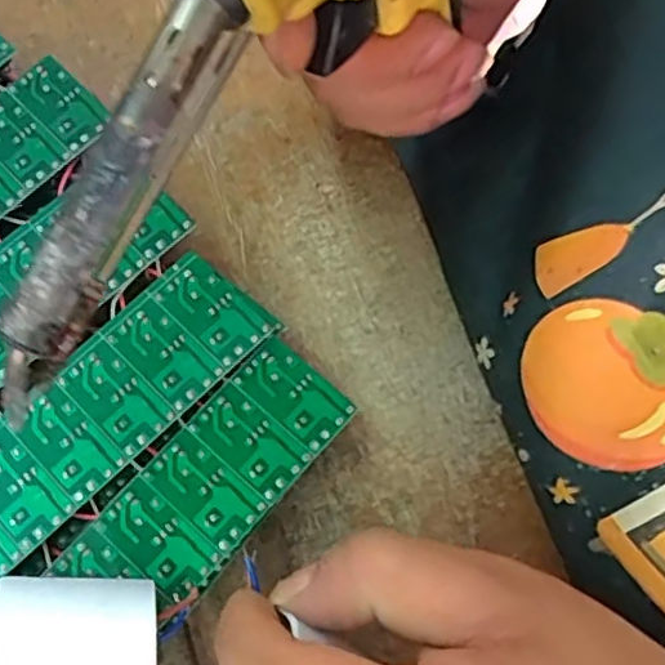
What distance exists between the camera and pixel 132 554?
0.658ft

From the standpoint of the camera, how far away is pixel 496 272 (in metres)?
0.255

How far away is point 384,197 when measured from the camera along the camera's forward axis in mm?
293

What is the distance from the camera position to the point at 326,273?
0.276 metres

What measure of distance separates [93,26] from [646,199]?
0.703ft

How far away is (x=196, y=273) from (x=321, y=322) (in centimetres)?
5.7

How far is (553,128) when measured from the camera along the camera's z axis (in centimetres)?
25.4

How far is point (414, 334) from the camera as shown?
0.275 metres

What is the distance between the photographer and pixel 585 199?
9.01 inches

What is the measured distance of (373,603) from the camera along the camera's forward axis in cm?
17.8

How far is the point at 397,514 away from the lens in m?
0.250

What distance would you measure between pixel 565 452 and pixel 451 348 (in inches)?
2.18

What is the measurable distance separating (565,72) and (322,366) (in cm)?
11.7

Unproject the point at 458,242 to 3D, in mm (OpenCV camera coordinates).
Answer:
(40, -30, 280)

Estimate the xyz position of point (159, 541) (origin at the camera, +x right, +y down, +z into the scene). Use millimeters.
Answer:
(-52, 63, 204)

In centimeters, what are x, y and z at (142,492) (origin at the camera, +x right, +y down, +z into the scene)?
(-5.8, 4.9, 20.7)
